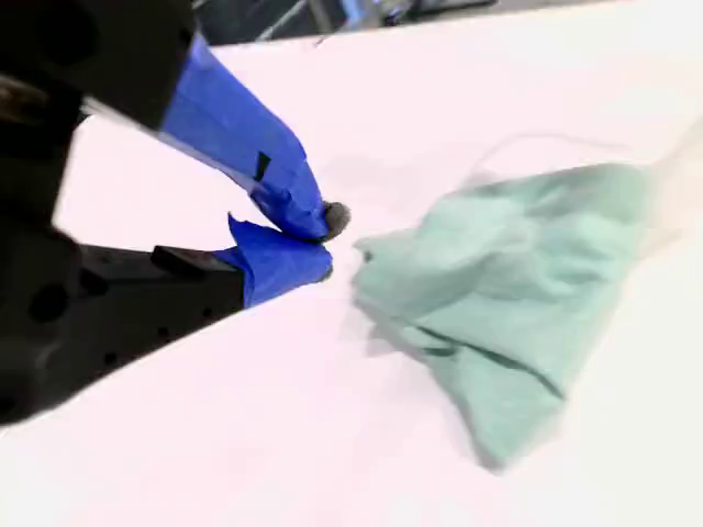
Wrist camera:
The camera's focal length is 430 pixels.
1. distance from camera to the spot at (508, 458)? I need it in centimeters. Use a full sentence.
The spot at (508, 458) is at a depth of 17.0 centimeters.
